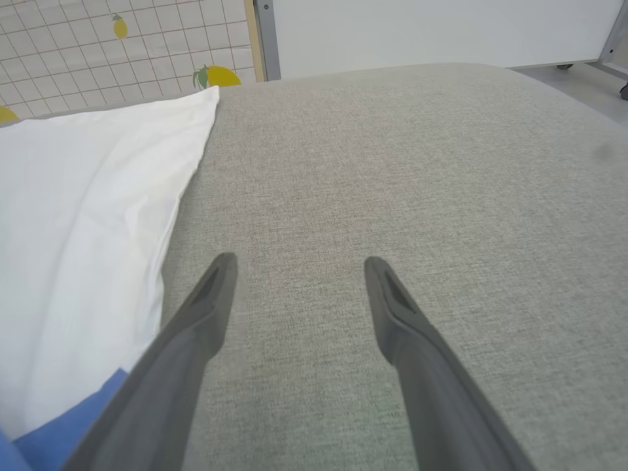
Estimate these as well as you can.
### Taking 7.9 centimetres as the threshold, is the surface at x=111, y=306 beyond it from the camera?
Yes

### Between the surface at x=206, y=141 and the surface at x=147, y=53, which is further from where the shot was taken?
For the surface at x=147, y=53 versus the surface at x=206, y=141, the deeper object is the surface at x=147, y=53.

### If you measured straight from the surface at x=159, y=146 to the surface at x=502, y=318 with a ruler, what would you get? (in cm)
The surface at x=502, y=318 lies at a distance from the surface at x=159, y=146 of about 23.7 centimetres.

### Say the depth of the surface at x=152, y=114. (in cm)
The camera is separated from the surface at x=152, y=114 by 28.2 centimetres.

### depth of the surface at x=572, y=434
(in cm)
The camera is separated from the surface at x=572, y=434 by 11.1 centimetres.

